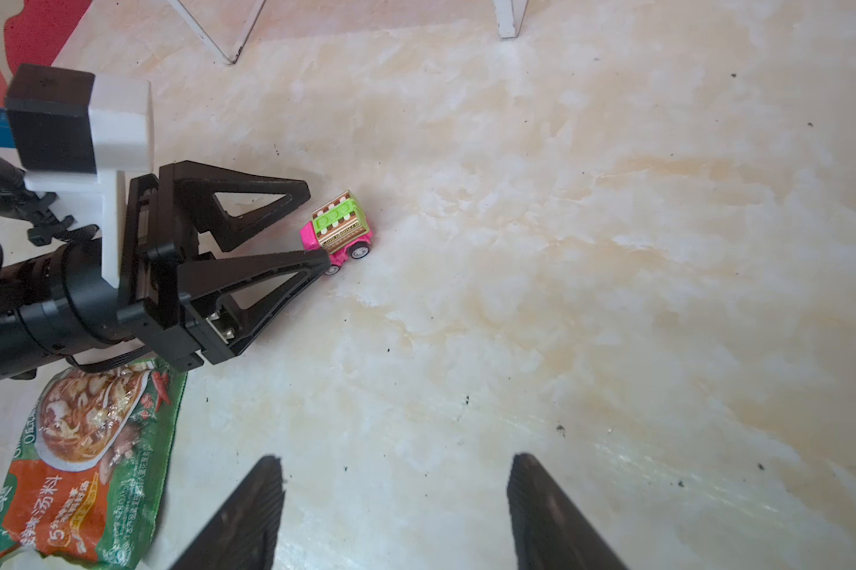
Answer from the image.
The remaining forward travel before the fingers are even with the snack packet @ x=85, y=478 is 110 mm.
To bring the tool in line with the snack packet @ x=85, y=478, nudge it left.
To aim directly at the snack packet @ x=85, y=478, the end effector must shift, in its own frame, down.
